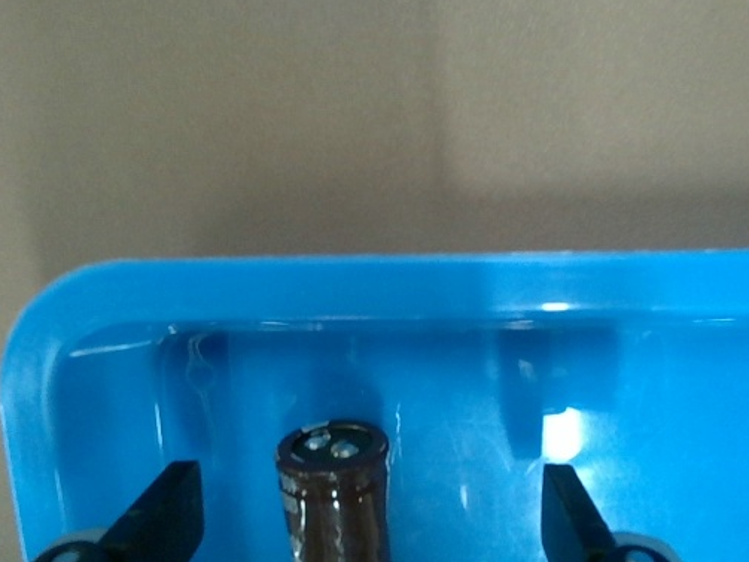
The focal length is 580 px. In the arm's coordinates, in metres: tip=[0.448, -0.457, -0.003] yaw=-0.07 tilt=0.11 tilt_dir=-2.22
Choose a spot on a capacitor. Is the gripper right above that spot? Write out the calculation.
Capacitor: at (337, 541)
Going straight down, the gripper lands at: (372, 496)
Gap right in the image ≈ -0.006 m
Gap up in the image ≈ 0.001 m
Image right, in the arm's axes = (cos(yaw), sin(yaw)) = (cos(-0.07), sin(-0.07)) = (0.998, -0.070)
Image up, in the arm's axes = (-sin(yaw), cos(yaw)) = (0.070, 0.998)
Move = gap right * image right + gap up * image up = -0.006 * (0.998, -0.070) + 0.001 * (0.070, 0.998) = (-0.006, 0.001) m
Goal = tip + move = (0.448, -0.457) + (-0.006, 0.001) = (0.442, -0.456) m
Distance to move = sqrt((-0.006)^2 + 0.001^2) = 0.006 m
Lined up (within 0.02 m)? 0.006 < 0.02, so yes
